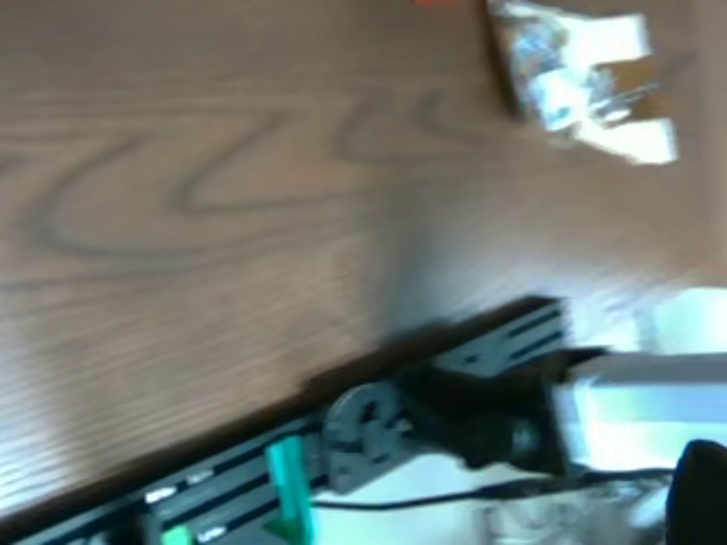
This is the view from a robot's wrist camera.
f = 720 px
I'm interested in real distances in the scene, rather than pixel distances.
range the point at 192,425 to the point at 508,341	30 centimetres
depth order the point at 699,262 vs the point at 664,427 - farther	The point at 699,262
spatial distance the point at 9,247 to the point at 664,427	38 centimetres
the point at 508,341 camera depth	64 centimetres
